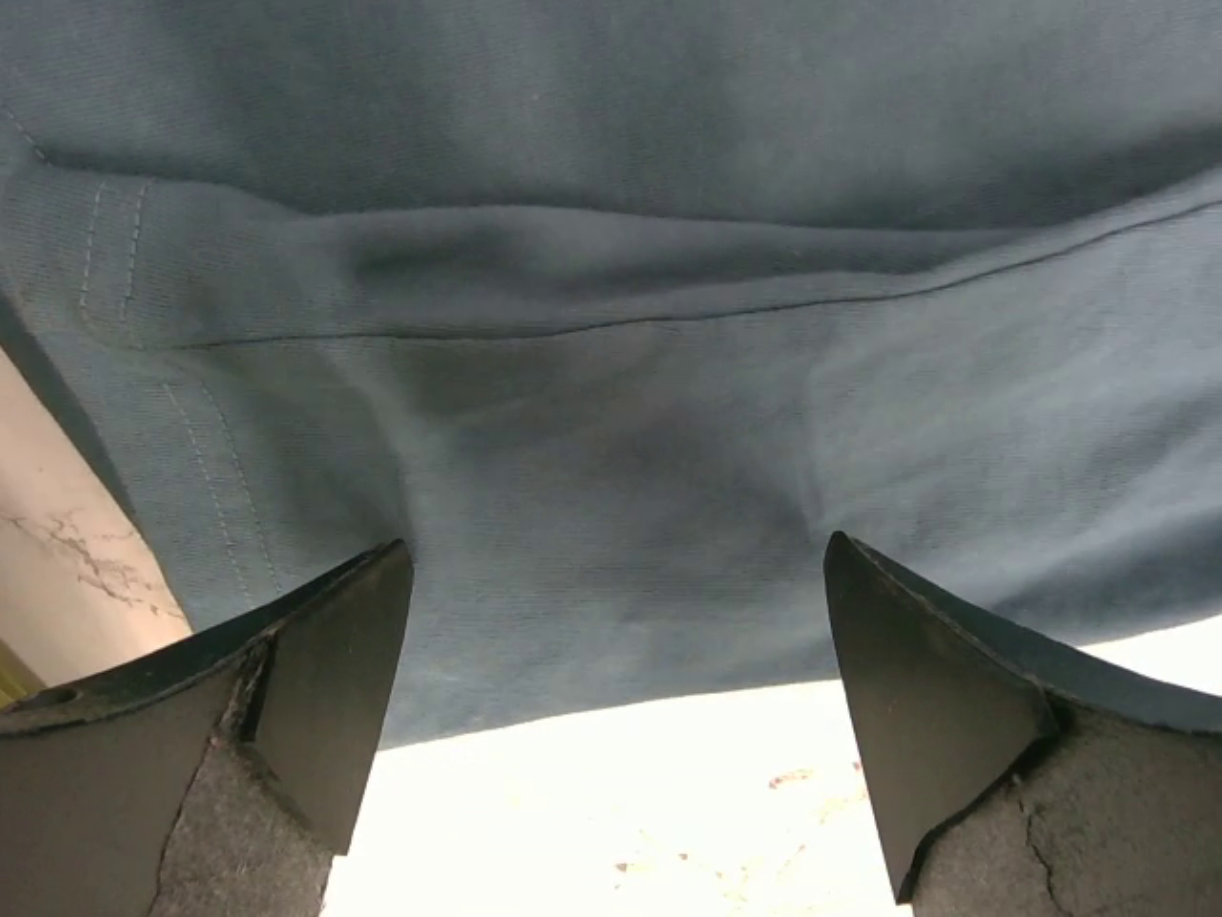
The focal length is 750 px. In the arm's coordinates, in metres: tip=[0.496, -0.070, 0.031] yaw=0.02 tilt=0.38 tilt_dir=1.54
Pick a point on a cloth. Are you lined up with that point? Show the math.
Cloth: at (617, 300)
Spot straight below the gripper: (612, 512)
Offset right in the image ≈ 0.001 m
Offset up in the image ≈ 0.048 m
Image right, in the arm's axes = (cos(yaw), sin(yaw)) = (cos(0.02), sin(0.02)) = (1.000, 0.020)
Image up, in the arm's axes = (-sin(yaw), cos(yaw)) = (-0.020, 1.000)
Move = offset right × image right + offset up × image up = 0.001 × (1.000, 0.020) + 0.048 × (-0.020, 1.000) = (0.000, 0.048) m
Target = tip + move = (0.496, -0.070) + (0.000, 0.048) = (0.496, -0.022) m
Length of the move = √(0.000² + 0.048²) = 0.048 m
Lined up (within 0.02 m)? 0.048 ≥ 0.02, so no
